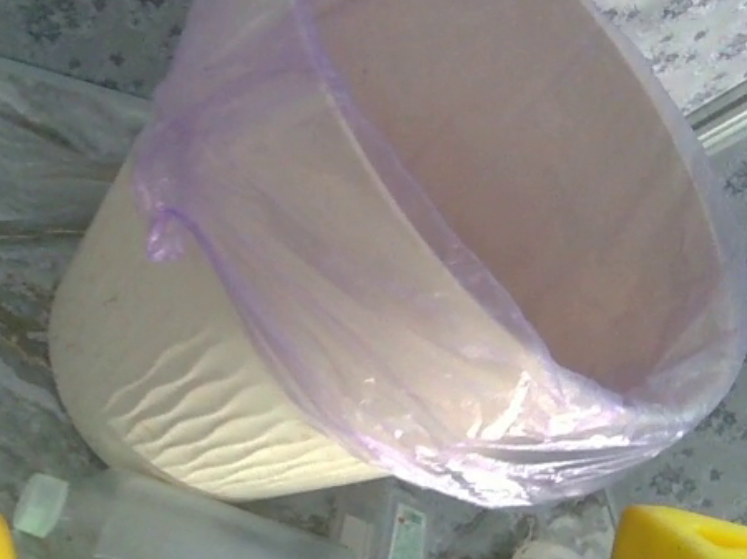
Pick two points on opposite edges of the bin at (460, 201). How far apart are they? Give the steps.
True span ≈ 30.6 cm
Edges: (108, 195), (729, 211)
Span in the image = √((729 - 108)² + (211 - 195)²) = 621 px
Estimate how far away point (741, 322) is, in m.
0.278
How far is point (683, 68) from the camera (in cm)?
65.0
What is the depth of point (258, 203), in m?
0.188
